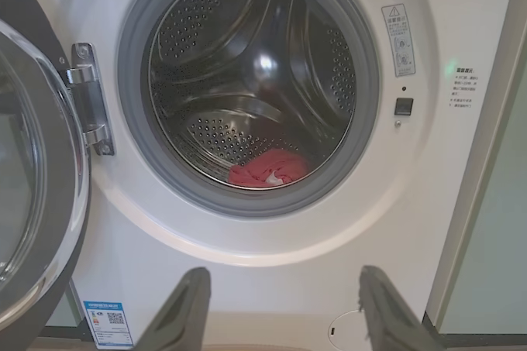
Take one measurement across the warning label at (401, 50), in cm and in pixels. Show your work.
Physical size ≈ 8.1 cm
Edge pixels: (392, 5), (407, 75)
Apparent size = √((407 − 392)² + (75 − 5)²) = 72 px
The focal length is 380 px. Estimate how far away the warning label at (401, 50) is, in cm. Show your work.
Distance = focal length × physical size / apparent size = 380 × 8.1 / 72 = 42.8 cm
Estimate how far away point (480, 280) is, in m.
0.63
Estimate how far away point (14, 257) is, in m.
0.39
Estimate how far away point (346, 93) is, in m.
0.51
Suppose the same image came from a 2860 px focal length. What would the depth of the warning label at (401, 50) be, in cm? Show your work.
Distance = focal length × physical size / apparent size = 2860 × 8.1 / 72 = 321.8 cm
